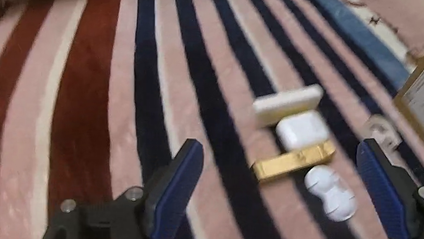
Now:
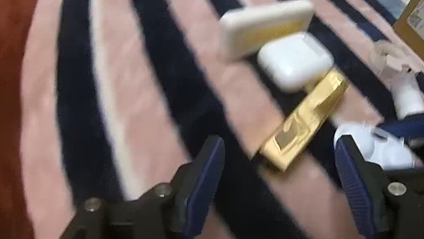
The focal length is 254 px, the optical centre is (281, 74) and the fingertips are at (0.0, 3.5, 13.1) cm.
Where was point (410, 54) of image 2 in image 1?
[399, 126]
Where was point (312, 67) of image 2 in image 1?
[311, 139]
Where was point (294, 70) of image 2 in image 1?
[298, 140]
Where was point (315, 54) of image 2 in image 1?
[315, 130]
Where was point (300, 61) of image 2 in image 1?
[304, 135]
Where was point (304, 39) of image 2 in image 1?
[310, 118]
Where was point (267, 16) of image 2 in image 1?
[287, 102]
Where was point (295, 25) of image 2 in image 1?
[306, 106]
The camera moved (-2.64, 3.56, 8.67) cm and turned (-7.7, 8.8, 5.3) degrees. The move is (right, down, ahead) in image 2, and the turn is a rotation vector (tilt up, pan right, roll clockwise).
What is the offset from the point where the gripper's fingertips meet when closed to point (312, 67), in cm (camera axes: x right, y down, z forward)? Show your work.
In image 1: (311, 139)
Lens distortion: small
With the camera's turn undone = (311, 139) rotated by (7.7, -8.8, -5.3) degrees = (276, 102)
Parallax in x = 276 − 312 = -36 px
Pixels from centre = 276 − 281 = -5 px
Depth = (focal length × move right − pixels from centre × move ahead) / parallax = (254 × (-2.64) − (-5) × 8.67) / (-36) = (-670.56 − (-43.35)) / (-36) = -627.21 / (-36) = 17.4 cm
Right of the camera = (x − centre x) × depth / focal length = (312 − 281) × 17.4 / 254 = 2.1 cm
Down from the camera = (y − centre y) × depth / focal length = (67 − 74) × 17.4 / 254 = -0.5 cm
From the fingertips = (right, down, depth) − fingertips = (2.1, -0.5, 17.4) − (0.0, 3.5, 13.1) = (2.1, -4.0, 4.3) cm
Is that point where the fingertips would close? no
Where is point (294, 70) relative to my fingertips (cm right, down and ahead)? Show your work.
In image 1: (298, 140)
Lens distortion: small
With the camera's turn undone = (298, 140) rotated by (7.7, -8.8, -5.3) degrees = (263, 105)
Parallax in y = 105 − 70 = 35 px
Pixels from centre = 105 − 74 = 31 px
Depth = (focal length × move down − pixels from centre × move ahead) / parallax = (254 × 3.56 − 31 × 8.67) / 35 = (904.24 − 268.77) / 35 = 635.47 / 35 = 18.2 cm
Right of the camera = (x − centre x) × depth / focal length = (294 − 281) × 18.2 / 254 = 0.9 cm
Down from the camera = (y − centre y) × depth / focal length = (70 − 74) × 18.2 / 254 = -0.3 cm
From the fingertips = (right, down, depth) − fingertips = (0.9, -0.3, 18.2) − (0.0, 3.5, 13.1) = (0.9, -3.8, 5.1) cm
Is that point where the fingertips would close? no
